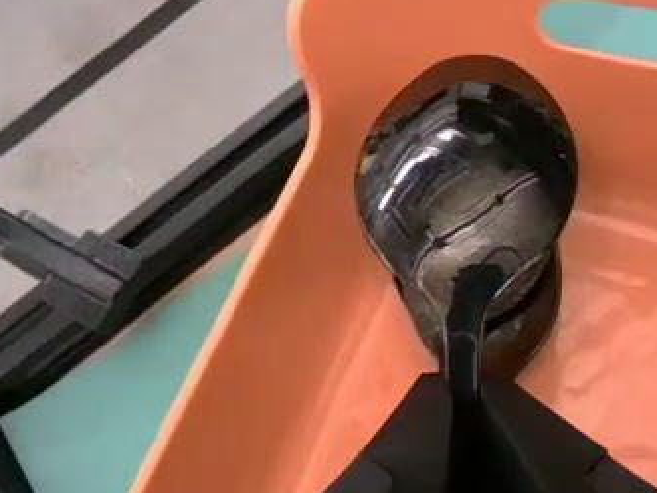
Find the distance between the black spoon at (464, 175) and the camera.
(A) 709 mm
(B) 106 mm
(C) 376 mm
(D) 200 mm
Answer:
B
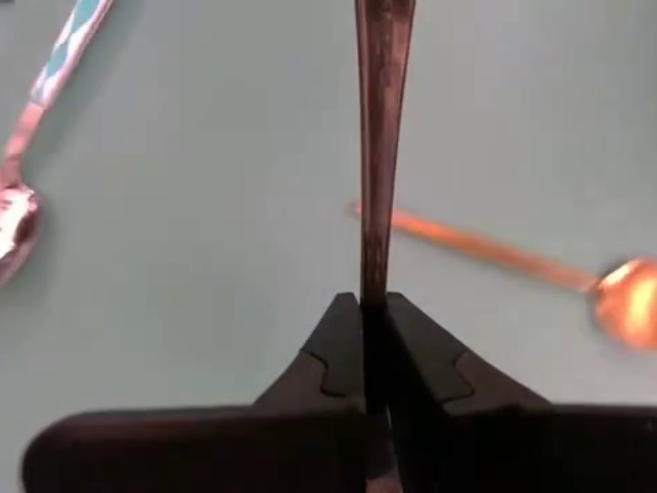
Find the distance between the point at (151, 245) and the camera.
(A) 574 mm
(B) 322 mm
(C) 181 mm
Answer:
C
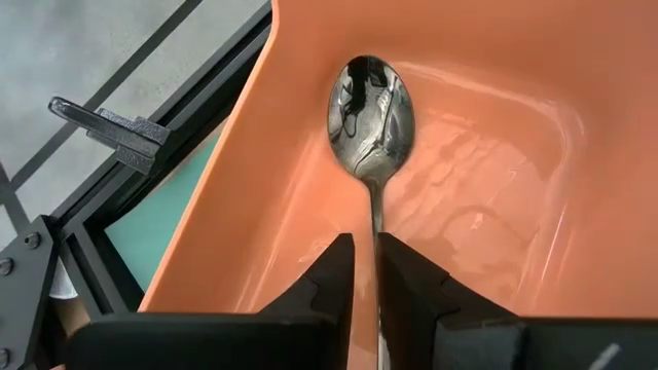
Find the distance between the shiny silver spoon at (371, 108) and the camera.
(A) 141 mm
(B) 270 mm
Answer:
A
